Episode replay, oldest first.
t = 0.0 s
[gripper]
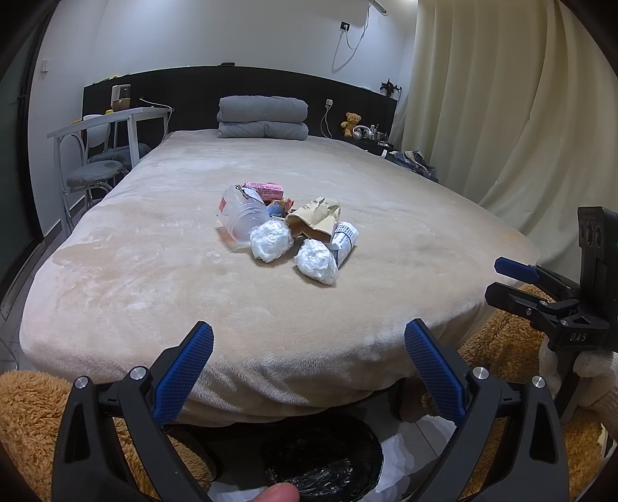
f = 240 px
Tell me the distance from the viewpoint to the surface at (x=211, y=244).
32.3 centimetres
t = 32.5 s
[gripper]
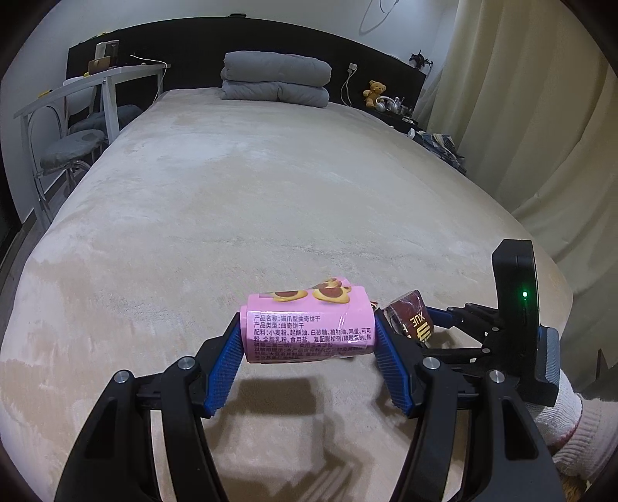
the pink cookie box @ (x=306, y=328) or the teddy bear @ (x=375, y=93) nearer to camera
the pink cookie box
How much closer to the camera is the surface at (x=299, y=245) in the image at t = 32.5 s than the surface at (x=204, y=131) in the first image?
119.1 centimetres
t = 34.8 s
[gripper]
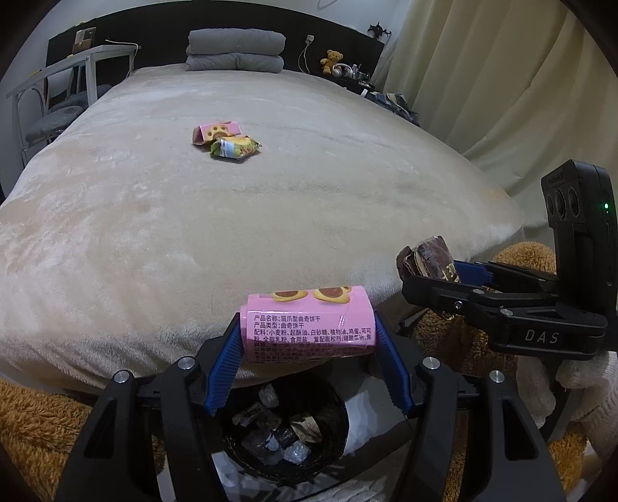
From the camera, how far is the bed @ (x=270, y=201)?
24.0 centimetres
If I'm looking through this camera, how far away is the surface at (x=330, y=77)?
161.1 centimetres
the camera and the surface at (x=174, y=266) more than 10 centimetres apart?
yes
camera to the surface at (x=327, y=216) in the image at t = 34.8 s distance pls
25.4 centimetres
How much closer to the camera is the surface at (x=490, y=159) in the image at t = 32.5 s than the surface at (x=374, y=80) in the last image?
62.0 centimetres
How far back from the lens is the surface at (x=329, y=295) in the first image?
28.8 centimetres
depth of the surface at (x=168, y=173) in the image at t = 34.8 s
22.3 centimetres
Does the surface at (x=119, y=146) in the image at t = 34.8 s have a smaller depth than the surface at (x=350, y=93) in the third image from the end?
yes
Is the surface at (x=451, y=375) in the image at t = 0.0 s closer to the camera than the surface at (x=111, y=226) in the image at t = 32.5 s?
yes
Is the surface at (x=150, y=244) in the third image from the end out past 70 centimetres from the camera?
no
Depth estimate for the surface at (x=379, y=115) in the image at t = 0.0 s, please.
206.4 centimetres
